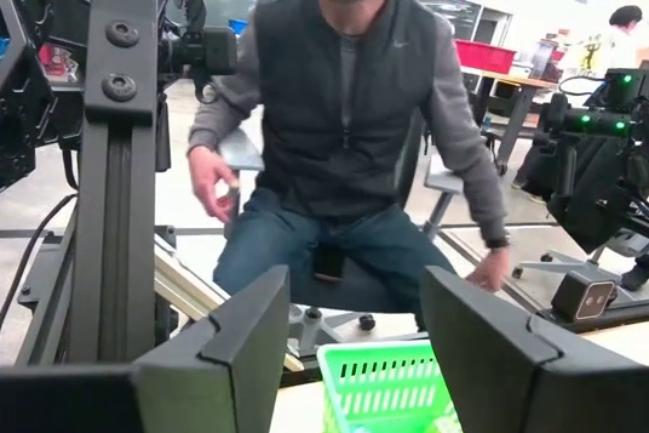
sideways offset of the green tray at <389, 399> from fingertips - 3.8 cm to the right
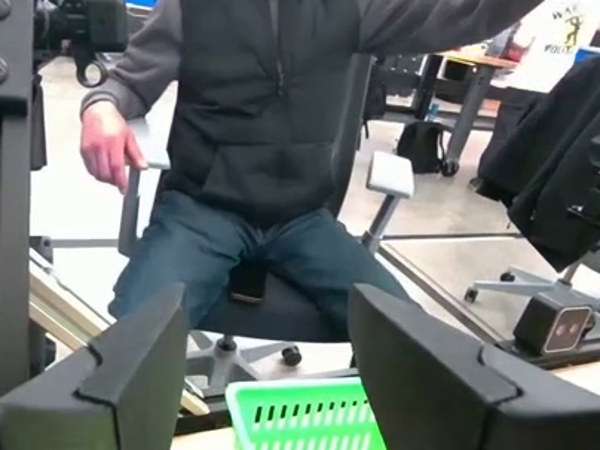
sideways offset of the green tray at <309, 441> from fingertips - 3.7 cm to the right
